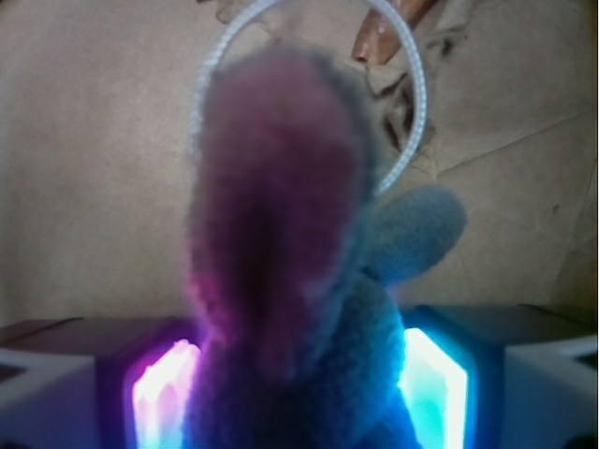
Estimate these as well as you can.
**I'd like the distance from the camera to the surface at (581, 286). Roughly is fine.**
Roughly 7cm from the viewpoint.

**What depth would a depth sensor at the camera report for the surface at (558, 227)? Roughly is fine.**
7cm from the camera.

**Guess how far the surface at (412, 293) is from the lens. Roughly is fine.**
I'd say 6cm.

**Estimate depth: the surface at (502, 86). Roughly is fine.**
Somewhere near 6cm.

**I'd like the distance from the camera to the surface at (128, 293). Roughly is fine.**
Estimated at 6cm.

